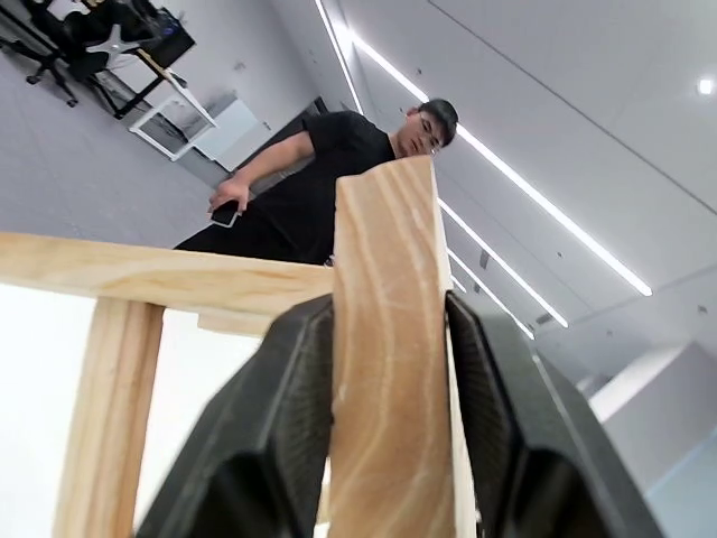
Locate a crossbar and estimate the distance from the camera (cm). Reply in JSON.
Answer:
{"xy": [145, 276], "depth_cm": 14.0}

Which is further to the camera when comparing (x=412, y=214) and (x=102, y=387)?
(x=102, y=387)

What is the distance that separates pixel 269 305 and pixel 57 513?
0.421ft

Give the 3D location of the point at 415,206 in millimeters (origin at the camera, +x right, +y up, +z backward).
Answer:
(12, 24, -102)

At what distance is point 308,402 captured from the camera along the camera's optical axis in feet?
0.225

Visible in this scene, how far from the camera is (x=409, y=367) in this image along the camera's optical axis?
8.4 cm

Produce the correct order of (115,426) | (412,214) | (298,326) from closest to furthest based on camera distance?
(298,326), (412,214), (115,426)

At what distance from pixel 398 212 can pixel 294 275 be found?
2.01 inches

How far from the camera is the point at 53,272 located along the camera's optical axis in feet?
0.478

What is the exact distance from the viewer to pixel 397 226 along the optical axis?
0.100m

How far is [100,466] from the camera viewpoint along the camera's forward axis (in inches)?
5.46

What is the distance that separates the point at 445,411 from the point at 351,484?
2.7 centimetres

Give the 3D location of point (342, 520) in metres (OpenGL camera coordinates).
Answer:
(-0.007, -0.053, -0.077)

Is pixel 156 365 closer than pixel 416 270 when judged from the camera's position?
No

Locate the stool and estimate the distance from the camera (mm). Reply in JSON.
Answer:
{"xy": [385, 225], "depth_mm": 100}

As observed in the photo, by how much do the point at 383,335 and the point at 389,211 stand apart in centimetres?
3.9

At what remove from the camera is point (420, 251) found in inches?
3.75

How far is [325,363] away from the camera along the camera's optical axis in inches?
3.24

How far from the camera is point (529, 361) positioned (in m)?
0.063
